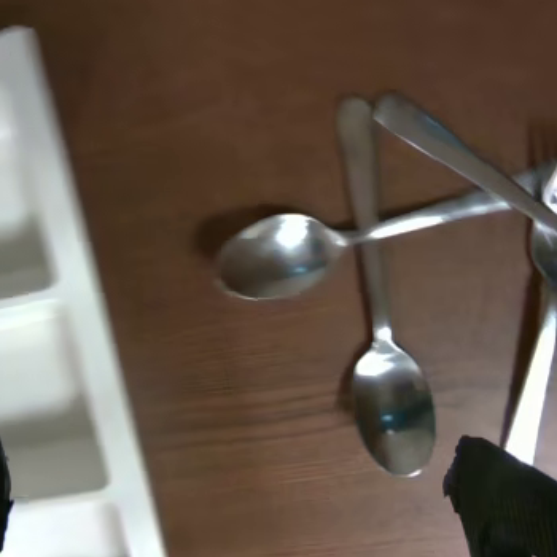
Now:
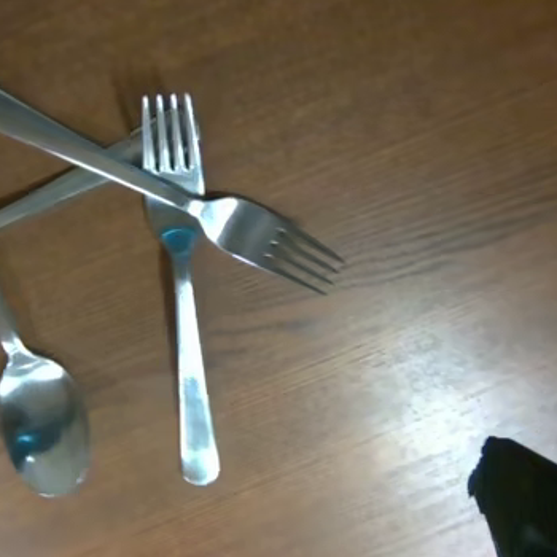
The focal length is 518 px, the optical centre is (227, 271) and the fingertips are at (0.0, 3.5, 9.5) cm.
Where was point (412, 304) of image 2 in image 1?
out of view
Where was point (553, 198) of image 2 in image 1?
out of view
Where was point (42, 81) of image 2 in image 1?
[466, 117]
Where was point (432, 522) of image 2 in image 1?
out of view
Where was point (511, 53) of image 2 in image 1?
out of view
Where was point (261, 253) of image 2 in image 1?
out of view
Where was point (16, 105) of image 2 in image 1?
[441, 132]
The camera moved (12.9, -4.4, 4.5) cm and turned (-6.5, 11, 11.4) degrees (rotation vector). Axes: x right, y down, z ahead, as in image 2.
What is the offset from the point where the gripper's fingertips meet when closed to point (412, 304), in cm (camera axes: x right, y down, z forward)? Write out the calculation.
Same point in image 1: out of view, so can't triangulate
Depth: about 25.9 cm
Right of the camera = (x - centre x) * depth / focal length = (412 - 227) * 25.9 / 518 = 9.2 cm
Down from the camera = (y - centre y) * depth / focal length = (304 - 271) * 25.9 / 518 = 1.6 cm
Offset = (right, down, depth) - fingertips = (9.2, 1.6, 25.9) - (0.0, 3.5, 9.5) = (9.2, -1.9, 16.4) cm
Would the fingertips close on that exact spot? no
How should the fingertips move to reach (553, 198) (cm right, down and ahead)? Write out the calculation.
Same point in image 1: out of view, so can't triangulate
Depth: about 25.4 cm
Right of the camera: about 16.1 cm
Down from the camera: about -3.7 cm
Offset = (right, down, depth) - fingertips = (16.1, -3.7, 25.4) - (0.0, 3.5, 9.5) = (16.1, -7.2, 15.9) cm
Would the fingertips close on that exact spot? no
